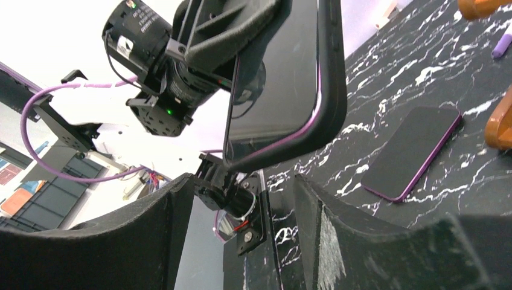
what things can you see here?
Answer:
there are black robot arms, dark gripper fingers, flat dark phone-like slabs, a purple cable, some orange objects and a black marbled surface.
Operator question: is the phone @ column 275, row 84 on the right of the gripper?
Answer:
Yes.
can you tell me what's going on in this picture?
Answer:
it's a tilted view past a gripper's dark fingers, with black robot arms around a dark phone-like slab above a black marble-patterned surface.
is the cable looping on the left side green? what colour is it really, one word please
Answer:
purple
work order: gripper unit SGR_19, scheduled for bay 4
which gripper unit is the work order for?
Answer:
it's for gripper unit SGR_19.
